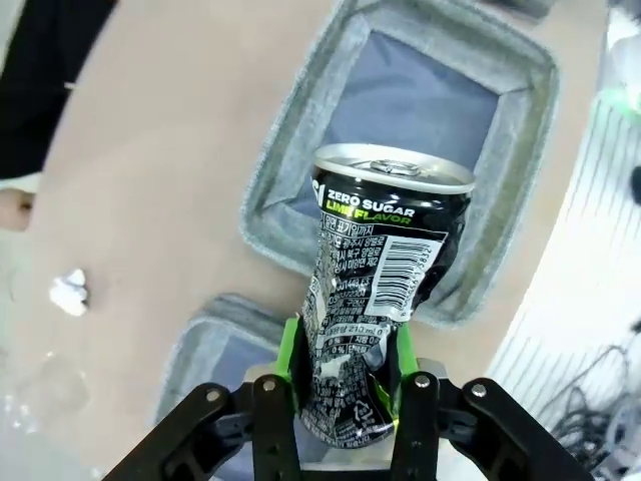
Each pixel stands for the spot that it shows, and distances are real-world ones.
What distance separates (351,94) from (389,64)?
5.3 cm

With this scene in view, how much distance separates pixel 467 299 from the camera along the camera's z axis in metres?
0.31

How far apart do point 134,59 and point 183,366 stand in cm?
35.1

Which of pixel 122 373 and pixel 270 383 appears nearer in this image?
pixel 270 383

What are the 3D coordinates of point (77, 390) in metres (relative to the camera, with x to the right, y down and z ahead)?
(-0.333, 0.195, 0.382)

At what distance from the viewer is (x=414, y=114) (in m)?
0.34

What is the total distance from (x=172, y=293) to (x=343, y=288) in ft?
1.01

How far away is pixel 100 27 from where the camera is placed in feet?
1.12

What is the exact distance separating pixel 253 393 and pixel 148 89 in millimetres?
375

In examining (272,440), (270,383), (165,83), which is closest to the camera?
(272,440)

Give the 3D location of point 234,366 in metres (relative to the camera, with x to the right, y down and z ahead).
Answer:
(-0.096, 0.129, 0.368)

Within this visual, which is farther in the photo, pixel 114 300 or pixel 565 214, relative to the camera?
pixel 565 214

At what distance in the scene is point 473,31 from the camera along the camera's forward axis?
297 mm

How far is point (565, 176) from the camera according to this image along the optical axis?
0.35 m

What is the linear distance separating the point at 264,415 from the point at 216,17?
408mm

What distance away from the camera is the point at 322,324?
0.12 m

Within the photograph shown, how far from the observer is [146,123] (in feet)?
1.16

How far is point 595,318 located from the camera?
0.51 metres

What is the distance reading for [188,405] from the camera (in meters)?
0.10

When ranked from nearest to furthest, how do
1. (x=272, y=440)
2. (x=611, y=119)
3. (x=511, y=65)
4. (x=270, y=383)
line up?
(x=272, y=440)
(x=270, y=383)
(x=511, y=65)
(x=611, y=119)

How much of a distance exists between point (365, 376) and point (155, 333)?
32.5 cm

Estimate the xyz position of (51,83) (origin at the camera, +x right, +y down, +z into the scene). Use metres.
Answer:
(-0.356, -0.211, 0.342)

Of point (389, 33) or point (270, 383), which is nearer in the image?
point (270, 383)
